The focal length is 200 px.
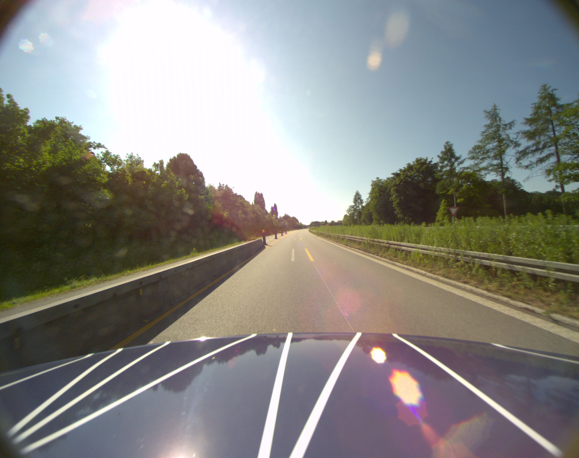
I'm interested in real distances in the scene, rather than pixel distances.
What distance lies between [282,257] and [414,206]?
32169 millimetres

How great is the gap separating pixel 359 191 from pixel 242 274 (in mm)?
68125

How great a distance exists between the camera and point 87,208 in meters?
12.2

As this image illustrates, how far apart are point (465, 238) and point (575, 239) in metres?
2.26

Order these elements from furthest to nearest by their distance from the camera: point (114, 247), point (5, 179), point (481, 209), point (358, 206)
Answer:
point (358, 206) > point (481, 209) > point (114, 247) > point (5, 179)

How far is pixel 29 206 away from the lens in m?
9.29

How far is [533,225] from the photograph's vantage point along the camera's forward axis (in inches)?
178

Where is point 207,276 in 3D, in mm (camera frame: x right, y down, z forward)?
(-2489, 1363, 6109)

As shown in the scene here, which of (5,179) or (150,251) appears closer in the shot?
(5,179)

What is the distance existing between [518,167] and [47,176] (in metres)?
36.6

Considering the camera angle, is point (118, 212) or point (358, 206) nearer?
point (118, 212)

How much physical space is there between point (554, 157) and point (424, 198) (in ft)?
56.5

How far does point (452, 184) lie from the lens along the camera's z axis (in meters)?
26.9

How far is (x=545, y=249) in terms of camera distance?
3.99m

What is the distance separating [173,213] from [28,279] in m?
14.3

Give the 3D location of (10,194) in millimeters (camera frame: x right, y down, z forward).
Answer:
(-11300, -1501, 8208)

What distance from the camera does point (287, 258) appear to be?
1147 centimetres

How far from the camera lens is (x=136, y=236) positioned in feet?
49.5

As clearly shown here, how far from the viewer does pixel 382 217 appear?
44616 mm

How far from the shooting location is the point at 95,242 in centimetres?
1210

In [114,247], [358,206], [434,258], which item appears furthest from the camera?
[358,206]

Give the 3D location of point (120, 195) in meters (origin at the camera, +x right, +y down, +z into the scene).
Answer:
(-12.27, -2.55, 14.65)

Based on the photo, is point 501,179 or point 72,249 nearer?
point 72,249
